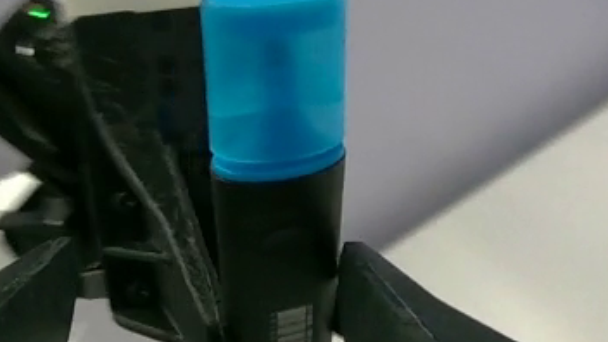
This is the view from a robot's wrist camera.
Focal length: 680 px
Is the blue-capped marker at (272,31) located on the left relative to the gripper in this image?
Answer: No
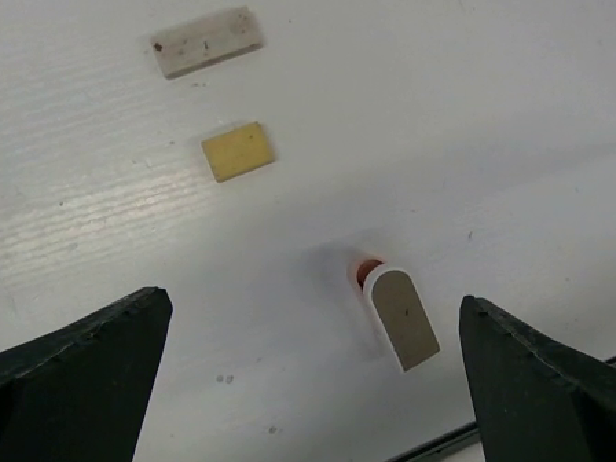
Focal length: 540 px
Is the small off-white block at (220,36) located on the left relative to the gripper in this image?
Answer: Yes
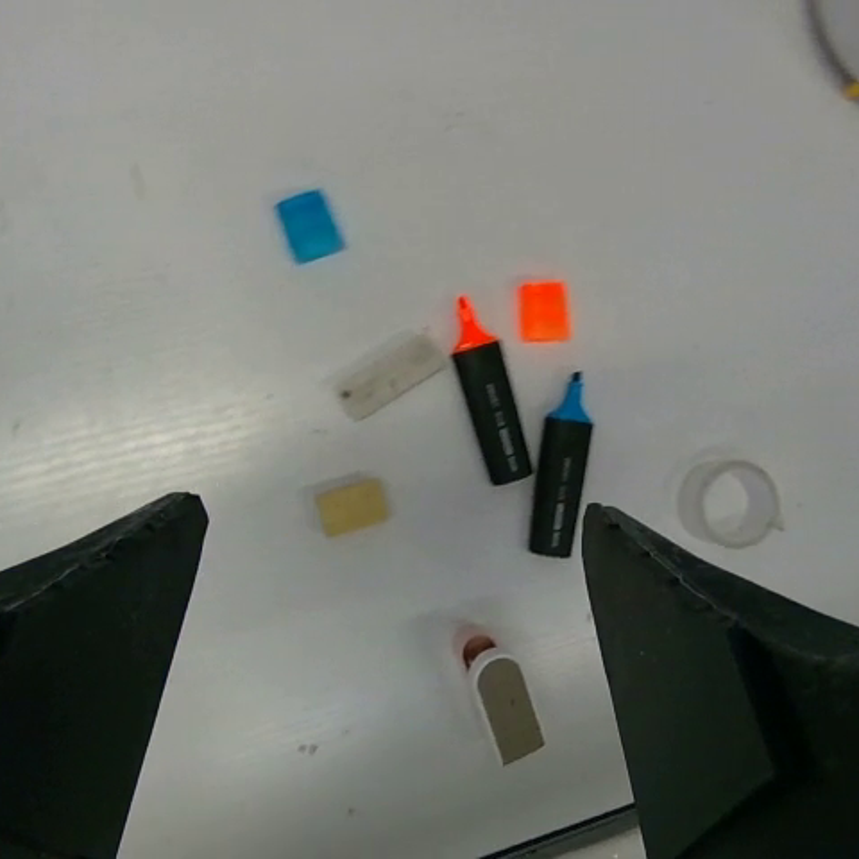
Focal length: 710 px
Is the orange cap at (475,335) located on the left relative to the gripper in this image?
Answer: No
